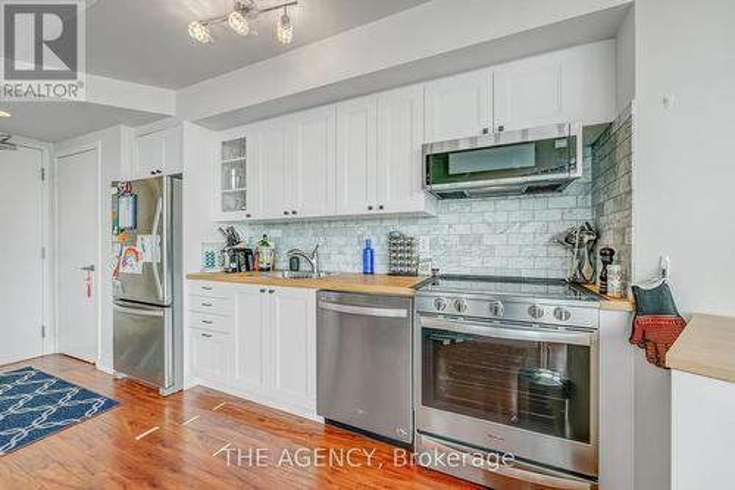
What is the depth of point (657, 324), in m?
1.360
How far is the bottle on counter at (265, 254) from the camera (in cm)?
319.9
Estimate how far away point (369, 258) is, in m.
2.764
